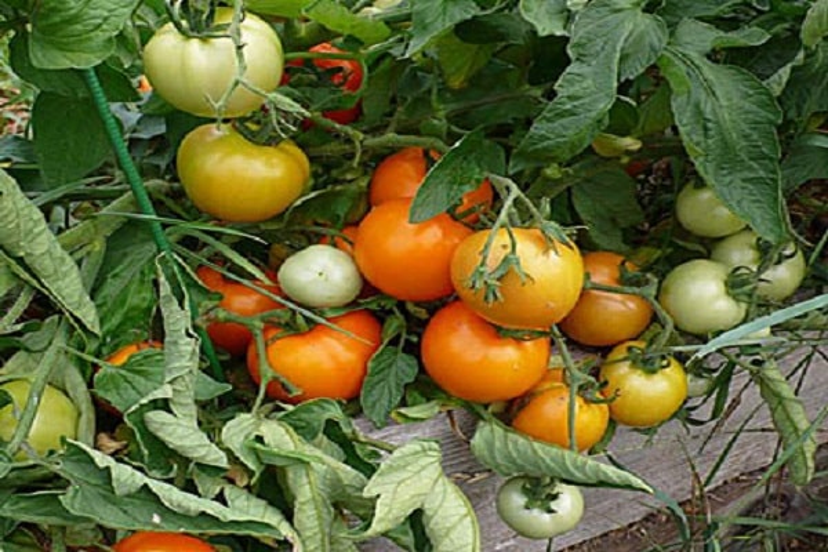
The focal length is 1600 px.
Operator: What's the camera's distance to the large green tomato at (214, 66)?
Robot: 788 mm
Operator: The serrated tomato leaf at (545, 460) — real length?
Robot: 99 mm
Operator: Work out how far the serrated tomato leaf at (545, 460) is from the camera's viewpoint.
Robot: 839 mm
Operator: What would a ruler say the ripe orange tomato at (320, 358) is, lengthwise?
Robot: 75 mm
Operator: What would the green leaf at (152, 500) measure tip to tip?
Robot: 113 mm
